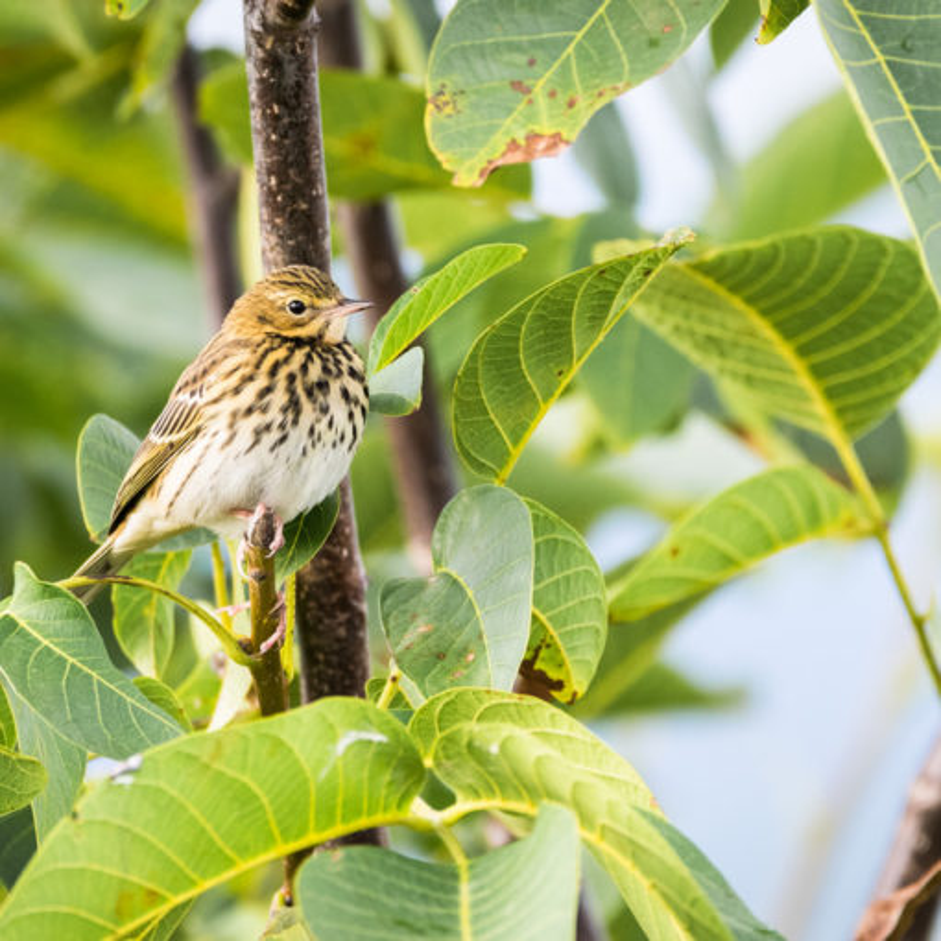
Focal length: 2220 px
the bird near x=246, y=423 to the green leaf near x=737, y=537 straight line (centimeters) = 18.5
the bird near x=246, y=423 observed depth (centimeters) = 79.3
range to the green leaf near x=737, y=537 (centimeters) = 72.0
